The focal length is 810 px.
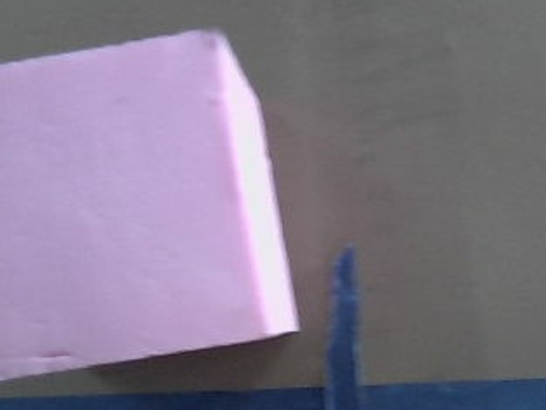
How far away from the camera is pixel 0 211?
165mm

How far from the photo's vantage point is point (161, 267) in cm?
16.0

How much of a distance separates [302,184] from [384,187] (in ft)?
0.072

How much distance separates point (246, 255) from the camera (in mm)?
159

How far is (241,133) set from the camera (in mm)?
172

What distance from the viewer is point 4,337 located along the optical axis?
0.529 feet

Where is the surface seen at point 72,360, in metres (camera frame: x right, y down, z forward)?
(-0.039, 0.030, 0.159)

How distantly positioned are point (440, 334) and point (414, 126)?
0.056m

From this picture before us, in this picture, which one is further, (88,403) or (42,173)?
(88,403)

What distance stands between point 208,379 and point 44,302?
65mm

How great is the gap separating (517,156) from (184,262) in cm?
10.1

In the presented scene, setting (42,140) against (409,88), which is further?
(409,88)

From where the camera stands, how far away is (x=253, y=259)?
0.521 feet

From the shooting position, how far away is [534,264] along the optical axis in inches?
8.24

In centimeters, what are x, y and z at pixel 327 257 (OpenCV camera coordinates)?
(1.4, 1.4, 21.5)

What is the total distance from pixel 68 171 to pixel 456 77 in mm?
108

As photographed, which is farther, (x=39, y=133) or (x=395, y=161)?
(x=395, y=161)

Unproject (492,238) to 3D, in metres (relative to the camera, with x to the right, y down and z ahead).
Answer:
(0.058, 0.009, 0.211)

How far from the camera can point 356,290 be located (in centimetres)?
21.3

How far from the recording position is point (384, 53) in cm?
22.1

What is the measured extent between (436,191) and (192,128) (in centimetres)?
8.0
